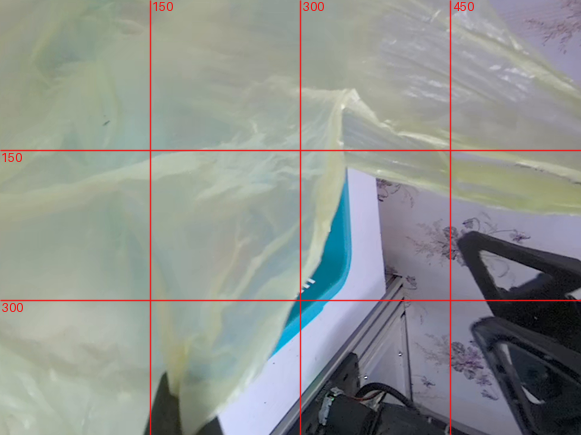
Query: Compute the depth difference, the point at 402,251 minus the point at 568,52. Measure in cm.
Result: The gap is 24.2 cm.
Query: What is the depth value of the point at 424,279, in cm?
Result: Somewhere near 88.4 cm.
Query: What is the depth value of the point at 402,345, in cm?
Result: 92.7 cm, roughly.
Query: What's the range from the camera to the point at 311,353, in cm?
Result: 62.9 cm from the camera.
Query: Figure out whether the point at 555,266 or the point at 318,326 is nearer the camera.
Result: The nearer one is the point at 555,266.
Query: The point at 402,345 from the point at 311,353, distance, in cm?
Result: 35.6 cm
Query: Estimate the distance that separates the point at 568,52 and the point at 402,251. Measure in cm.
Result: It comes to 39.9 cm.
